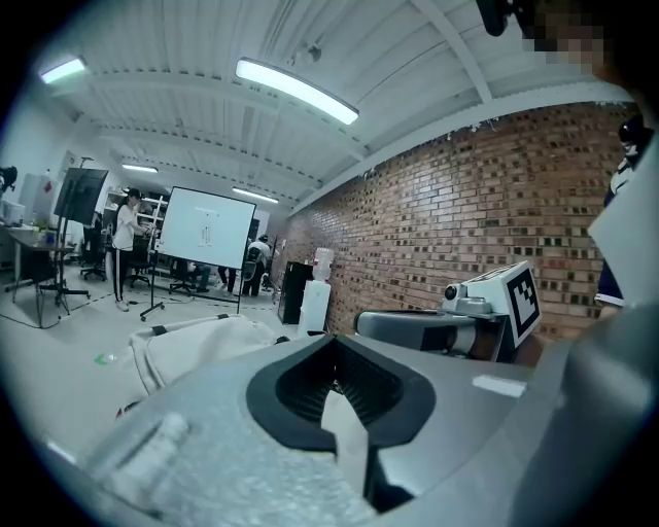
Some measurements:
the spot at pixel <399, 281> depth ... 1.28 metres
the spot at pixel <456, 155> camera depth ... 0.93 metres
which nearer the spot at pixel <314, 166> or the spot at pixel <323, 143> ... the spot at pixel <323, 143>
